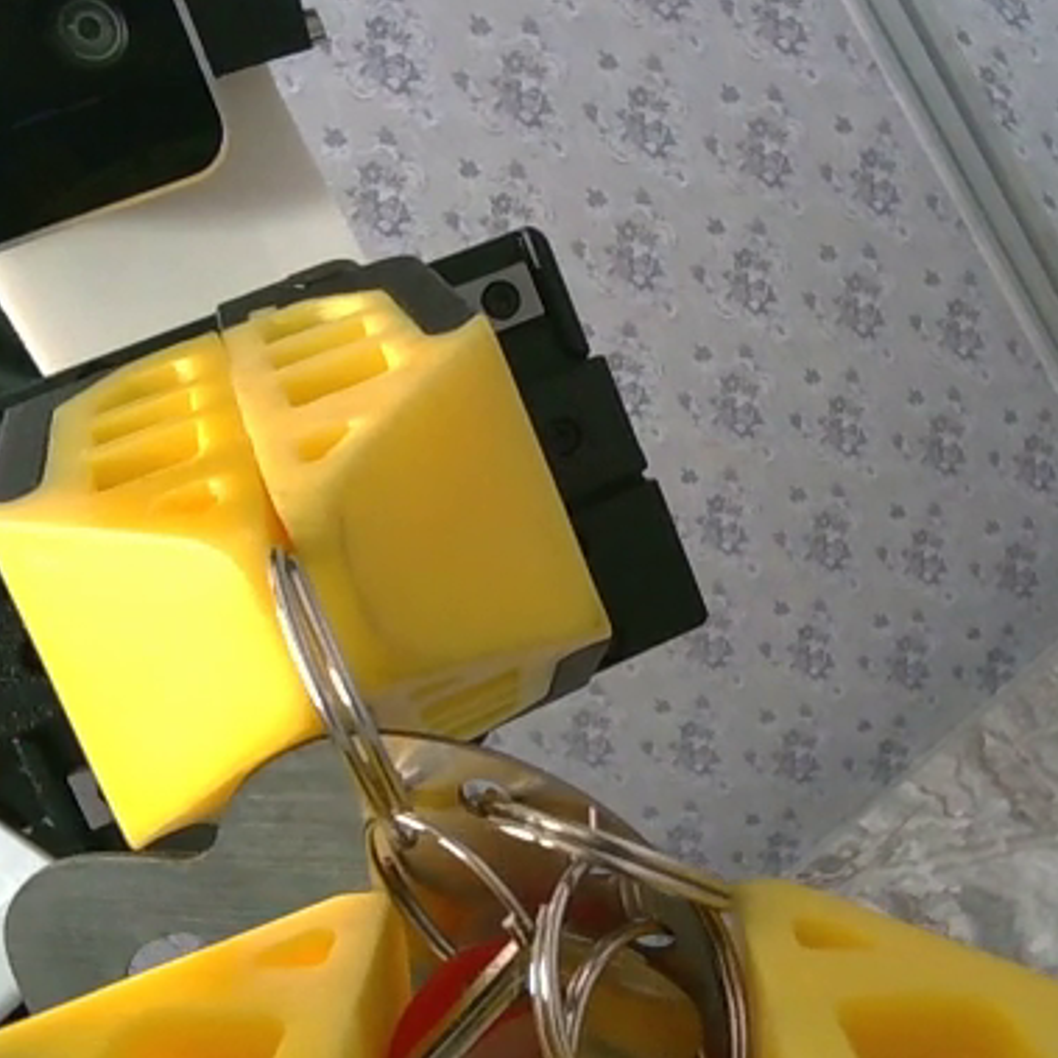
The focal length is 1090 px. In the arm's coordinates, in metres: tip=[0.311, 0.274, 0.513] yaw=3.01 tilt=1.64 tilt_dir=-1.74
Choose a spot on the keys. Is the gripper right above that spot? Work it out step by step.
Keys: pixel (462, 1003)
Where the gripper would land: (560, 941)
Offset right in the picture ≈ -0.002 m
Offset up in the picture ≈ -0.012 m
Picture right, in the arm's axes = (cos(yaw), sin(yaw)) = (cos(3.01), sin(3.01)) = (-0.991, 0.131)
Picture up, in the arm's axes = (-sin(yaw), cos(yaw)) = (-0.131, -0.991)
Move = offset right × picture right + offset up × picture up = -0.002 × (-0.991, 0.131) + (-0.012) × (-0.131, -0.991) = (0.004, 0.012) m
Goal = tip + move = (0.311, 0.274) + (0.004, 0.012) = (0.315, 0.286) m
Length of the move = √(0.004² + 0.012²) = 0.013 m
Lined up (within 0.02 m)? 0.013 < 0.02, so yes
